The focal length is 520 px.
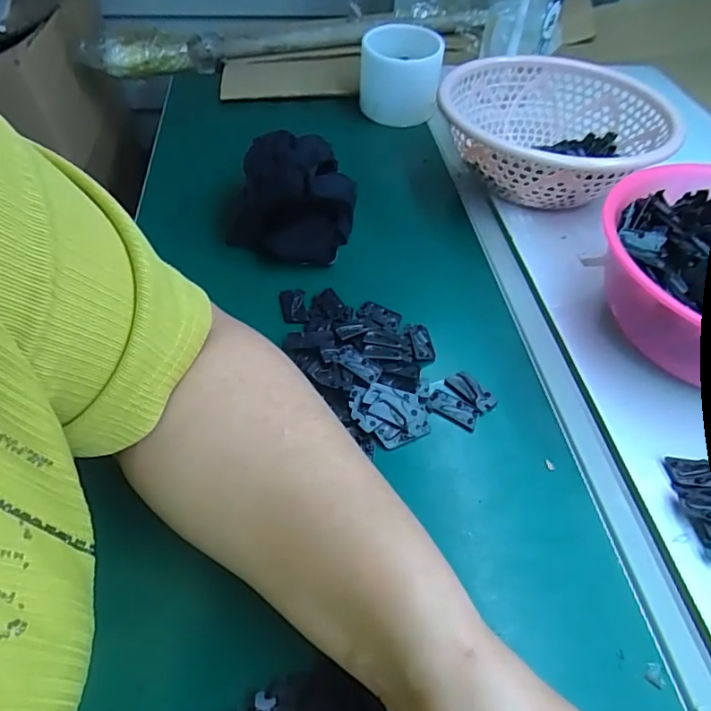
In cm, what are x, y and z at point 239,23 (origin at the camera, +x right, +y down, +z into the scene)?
(-17.9, -51.1, 79.7)

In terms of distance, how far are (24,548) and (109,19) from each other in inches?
34.00

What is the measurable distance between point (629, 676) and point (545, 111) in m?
0.486

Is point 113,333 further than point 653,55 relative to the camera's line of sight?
No

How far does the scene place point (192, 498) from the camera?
0.739ft

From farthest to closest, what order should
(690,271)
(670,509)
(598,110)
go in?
(598,110) > (690,271) > (670,509)

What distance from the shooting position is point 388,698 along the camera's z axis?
0.633ft

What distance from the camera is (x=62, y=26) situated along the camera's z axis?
686 millimetres

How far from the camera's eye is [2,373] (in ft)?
0.545

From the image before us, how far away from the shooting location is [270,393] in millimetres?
243

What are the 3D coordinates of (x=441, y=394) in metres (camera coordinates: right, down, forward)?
(0.056, 0.026, 0.340)

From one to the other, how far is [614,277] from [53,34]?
0.784m

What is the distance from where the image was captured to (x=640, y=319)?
1.070 feet

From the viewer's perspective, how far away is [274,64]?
0.678 meters

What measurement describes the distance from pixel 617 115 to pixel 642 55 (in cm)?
27.2

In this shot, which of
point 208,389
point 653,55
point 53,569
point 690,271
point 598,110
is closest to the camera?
point 53,569

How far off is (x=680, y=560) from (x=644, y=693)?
0.230 ft

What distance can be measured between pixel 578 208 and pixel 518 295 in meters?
0.109

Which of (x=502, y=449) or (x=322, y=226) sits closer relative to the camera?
(x=502, y=449)

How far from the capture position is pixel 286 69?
0.682m

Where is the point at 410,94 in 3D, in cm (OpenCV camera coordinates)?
(5.8, -27.3, 54.1)

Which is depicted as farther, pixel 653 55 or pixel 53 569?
pixel 653 55

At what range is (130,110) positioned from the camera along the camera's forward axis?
894mm
